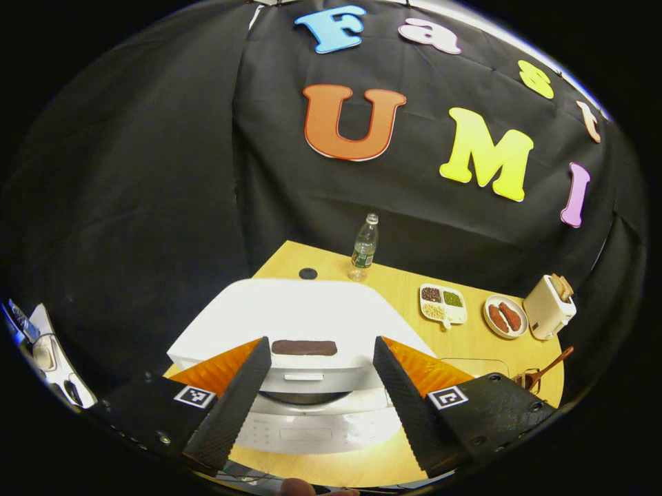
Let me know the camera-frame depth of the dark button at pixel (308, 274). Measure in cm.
About 59.3 cm.
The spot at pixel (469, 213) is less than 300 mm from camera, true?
Nope.
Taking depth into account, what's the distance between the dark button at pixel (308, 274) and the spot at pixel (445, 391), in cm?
About 53.8 cm.
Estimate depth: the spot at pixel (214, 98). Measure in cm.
About 45.3 cm.
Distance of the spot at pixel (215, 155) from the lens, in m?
About 0.571 m.
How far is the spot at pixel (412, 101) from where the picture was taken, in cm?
About 47.4 cm.
